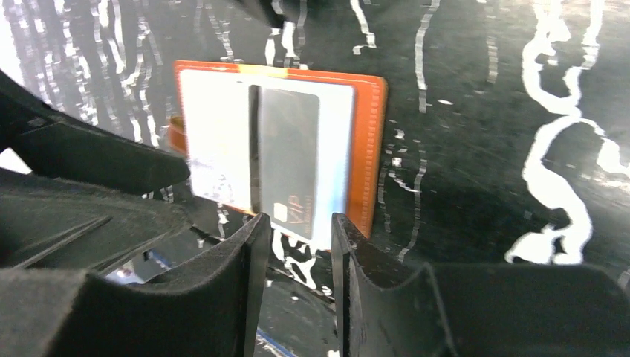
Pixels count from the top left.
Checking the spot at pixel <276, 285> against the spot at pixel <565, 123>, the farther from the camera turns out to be the spot at pixel <276, 285>.
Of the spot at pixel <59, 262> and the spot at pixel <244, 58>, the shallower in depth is the spot at pixel <59, 262>.
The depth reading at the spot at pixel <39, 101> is 17cm.
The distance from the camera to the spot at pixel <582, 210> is 12cm.
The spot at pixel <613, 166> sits 11cm from the camera.
